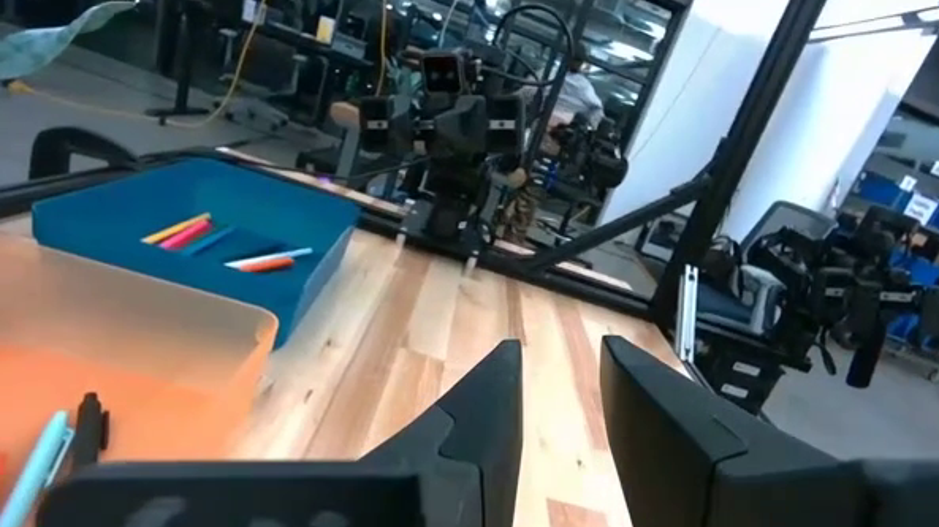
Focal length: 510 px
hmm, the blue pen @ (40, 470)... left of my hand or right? Left.
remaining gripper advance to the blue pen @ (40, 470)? 3.9 inches.
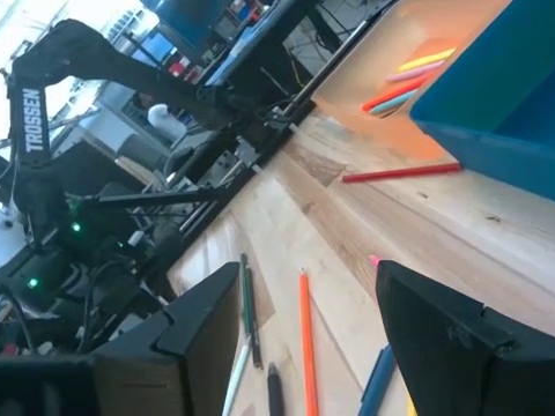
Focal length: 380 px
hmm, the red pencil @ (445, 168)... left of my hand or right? Right.
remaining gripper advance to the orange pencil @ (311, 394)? 4.8 inches.
